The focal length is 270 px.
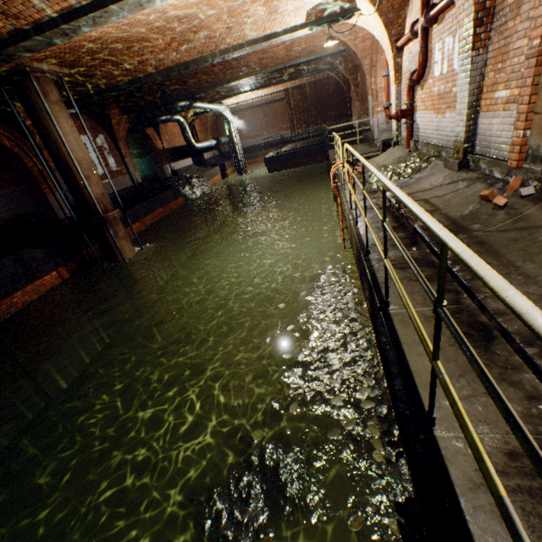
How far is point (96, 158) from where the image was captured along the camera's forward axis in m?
14.4

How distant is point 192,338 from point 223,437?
492cm

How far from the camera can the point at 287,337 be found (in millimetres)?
10414

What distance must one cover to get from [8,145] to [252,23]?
10199 mm

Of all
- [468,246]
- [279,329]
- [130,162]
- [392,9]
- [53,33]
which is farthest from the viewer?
[130,162]

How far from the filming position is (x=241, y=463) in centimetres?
688

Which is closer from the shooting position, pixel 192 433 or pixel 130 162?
pixel 192 433

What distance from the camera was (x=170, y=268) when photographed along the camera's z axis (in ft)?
52.0

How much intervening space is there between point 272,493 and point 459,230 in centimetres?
643

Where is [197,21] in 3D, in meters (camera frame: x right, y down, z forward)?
(-1.94, -6.60, 7.17)

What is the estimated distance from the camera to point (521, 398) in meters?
1.76

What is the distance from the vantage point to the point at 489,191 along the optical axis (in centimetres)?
374

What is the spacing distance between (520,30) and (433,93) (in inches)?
121

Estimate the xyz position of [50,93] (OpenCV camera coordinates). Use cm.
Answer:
(-637, -512, 783)

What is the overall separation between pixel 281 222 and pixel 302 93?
402 inches

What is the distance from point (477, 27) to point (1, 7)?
764 cm

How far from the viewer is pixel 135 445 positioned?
7.89 m

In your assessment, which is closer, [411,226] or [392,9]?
[411,226]

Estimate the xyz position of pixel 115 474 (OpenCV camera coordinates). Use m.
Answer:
(-4.16, 5.45, 7.25)

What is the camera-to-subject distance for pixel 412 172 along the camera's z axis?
6418mm

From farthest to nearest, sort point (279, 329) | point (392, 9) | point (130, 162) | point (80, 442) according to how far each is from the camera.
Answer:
point (130, 162) → point (279, 329) → point (80, 442) → point (392, 9)

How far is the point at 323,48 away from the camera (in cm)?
1208
